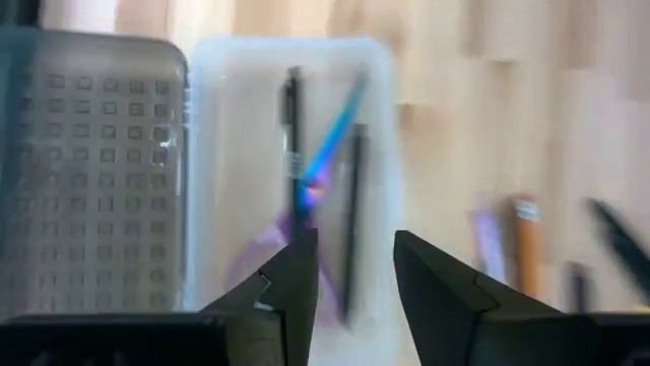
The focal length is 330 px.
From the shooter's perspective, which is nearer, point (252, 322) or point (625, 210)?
point (252, 322)

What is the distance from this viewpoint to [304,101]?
0.240 meters

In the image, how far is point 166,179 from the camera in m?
0.231

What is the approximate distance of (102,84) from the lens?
230mm

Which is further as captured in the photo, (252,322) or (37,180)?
(37,180)

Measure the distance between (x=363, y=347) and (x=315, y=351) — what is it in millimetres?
35

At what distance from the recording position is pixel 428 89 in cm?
24.6

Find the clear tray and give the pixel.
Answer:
(219, 153)

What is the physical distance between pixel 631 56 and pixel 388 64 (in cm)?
19.5

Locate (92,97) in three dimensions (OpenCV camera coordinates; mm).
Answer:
(-165, -64, 229)

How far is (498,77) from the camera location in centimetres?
24.9

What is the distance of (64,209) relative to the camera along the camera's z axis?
0.226m

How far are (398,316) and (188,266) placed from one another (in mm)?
155

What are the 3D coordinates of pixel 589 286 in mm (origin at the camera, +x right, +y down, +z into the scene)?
(200, 75, 248)

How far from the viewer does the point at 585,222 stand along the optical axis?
249 millimetres

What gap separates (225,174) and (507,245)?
0.701 ft

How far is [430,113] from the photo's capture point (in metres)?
0.245
